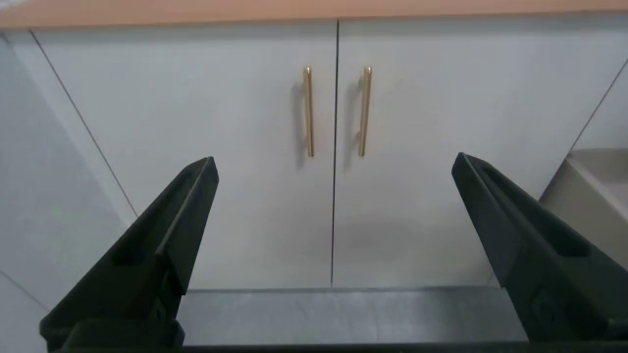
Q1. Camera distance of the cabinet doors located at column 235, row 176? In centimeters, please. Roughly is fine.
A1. 58

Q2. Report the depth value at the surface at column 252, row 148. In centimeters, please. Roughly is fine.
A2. 53

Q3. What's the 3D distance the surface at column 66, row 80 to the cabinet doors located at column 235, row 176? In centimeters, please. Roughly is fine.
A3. 28

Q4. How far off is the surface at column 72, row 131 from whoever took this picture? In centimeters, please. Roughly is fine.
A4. 52

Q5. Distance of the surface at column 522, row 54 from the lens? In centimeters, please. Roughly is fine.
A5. 42

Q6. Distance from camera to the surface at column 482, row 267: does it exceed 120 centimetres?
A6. no

